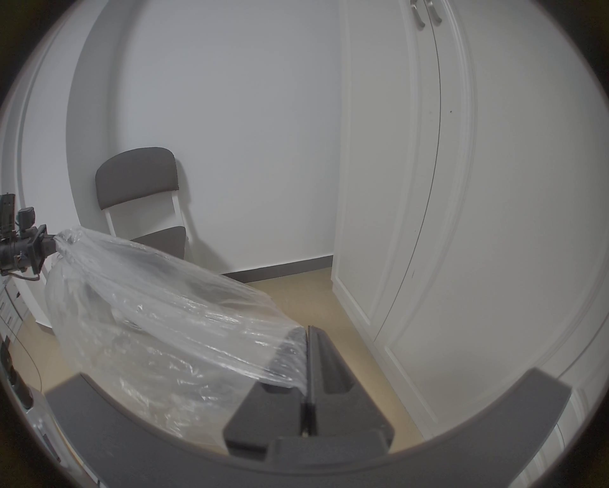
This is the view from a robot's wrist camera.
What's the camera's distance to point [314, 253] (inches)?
40.1 inches
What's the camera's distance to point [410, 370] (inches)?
13.7 inches
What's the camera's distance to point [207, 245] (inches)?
30.9 inches
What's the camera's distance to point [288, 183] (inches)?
30.4 inches
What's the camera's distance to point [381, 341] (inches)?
19.1 inches
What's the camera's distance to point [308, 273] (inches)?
41.5 inches
